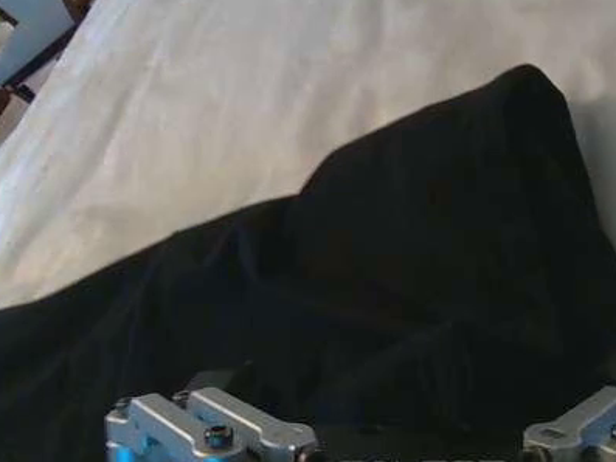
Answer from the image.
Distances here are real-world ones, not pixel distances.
est. distance the spot at pixel 540,292 to the spot at pixel 124,317 ... 233 mm
distance camera to the spot at pixel 536,55 ... 264 mm
closer to camera (the spot at pixel 38,165 vs the spot at pixel 124,317) ... the spot at pixel 124,317
